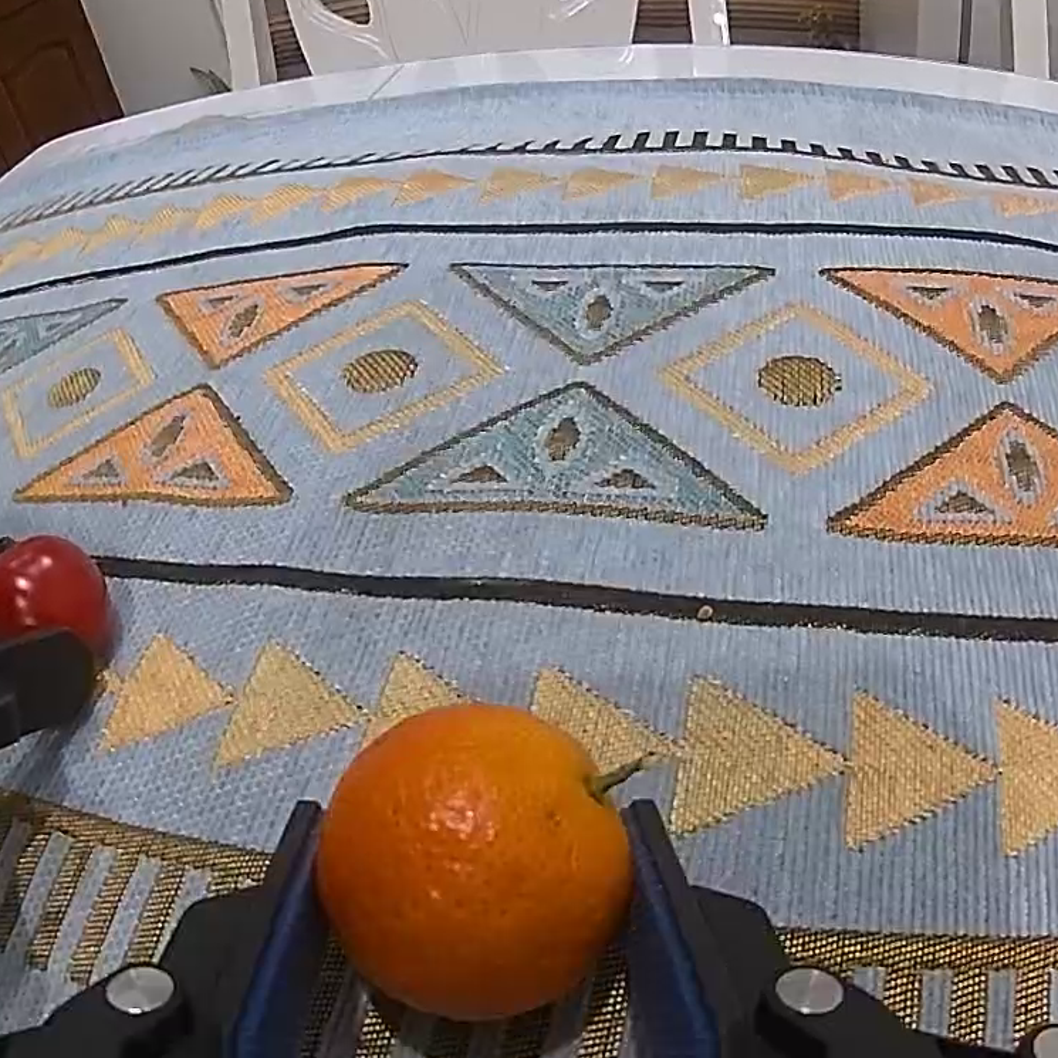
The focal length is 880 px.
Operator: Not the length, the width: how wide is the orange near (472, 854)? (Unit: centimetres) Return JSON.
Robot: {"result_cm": 3.7}
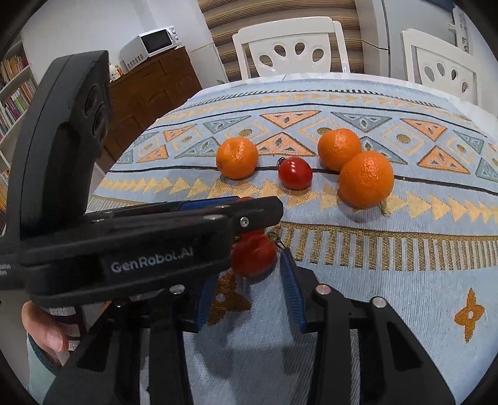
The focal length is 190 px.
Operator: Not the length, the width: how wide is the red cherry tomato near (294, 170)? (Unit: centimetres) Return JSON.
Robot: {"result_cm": 2.9}
